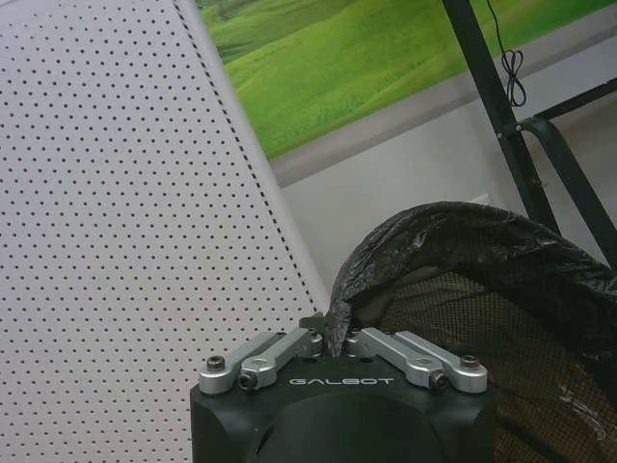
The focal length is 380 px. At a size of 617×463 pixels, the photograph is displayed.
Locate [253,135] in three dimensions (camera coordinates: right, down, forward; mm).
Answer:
(-81, -148, 547)

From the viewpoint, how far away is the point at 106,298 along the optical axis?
522mm

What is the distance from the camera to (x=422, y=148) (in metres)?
1.074

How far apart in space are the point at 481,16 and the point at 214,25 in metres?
0.742

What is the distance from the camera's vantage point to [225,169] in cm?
52.4

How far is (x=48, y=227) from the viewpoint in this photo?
20.16 inches

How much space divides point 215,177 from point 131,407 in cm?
34.4

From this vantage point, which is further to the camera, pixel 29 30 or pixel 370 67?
pixel 370 67

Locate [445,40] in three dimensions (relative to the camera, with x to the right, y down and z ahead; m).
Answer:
(0.383, -0.556, 1.055)

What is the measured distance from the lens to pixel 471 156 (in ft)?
3.550

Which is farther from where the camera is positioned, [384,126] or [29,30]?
[384,126]

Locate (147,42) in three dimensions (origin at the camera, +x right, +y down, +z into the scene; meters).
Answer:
(-0.219, -0.264, 0.508)

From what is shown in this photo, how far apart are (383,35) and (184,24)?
2.315ft

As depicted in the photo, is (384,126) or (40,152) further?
(384,126)

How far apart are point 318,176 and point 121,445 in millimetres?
764

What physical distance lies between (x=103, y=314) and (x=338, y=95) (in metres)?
0.815

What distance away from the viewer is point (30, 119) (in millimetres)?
503

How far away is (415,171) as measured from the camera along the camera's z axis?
1077mm

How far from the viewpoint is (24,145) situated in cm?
50.4

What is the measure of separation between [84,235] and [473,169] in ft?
3.230

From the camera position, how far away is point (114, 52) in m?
0.505
